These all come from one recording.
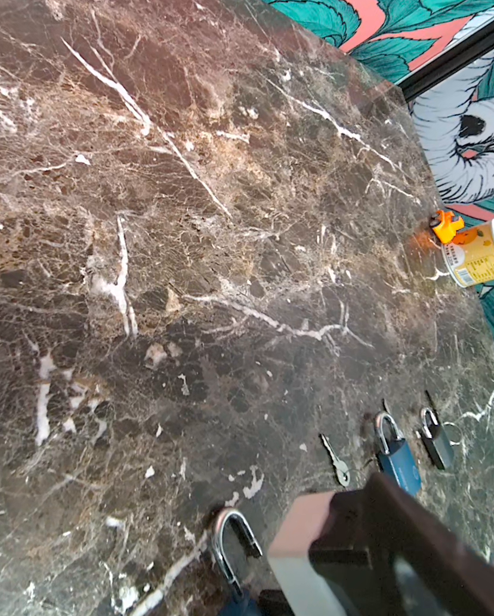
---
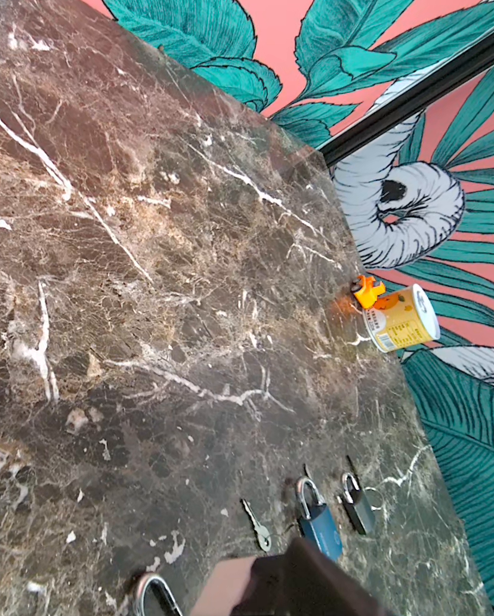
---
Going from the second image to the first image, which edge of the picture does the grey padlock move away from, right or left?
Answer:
Left
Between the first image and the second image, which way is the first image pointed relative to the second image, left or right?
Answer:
Left
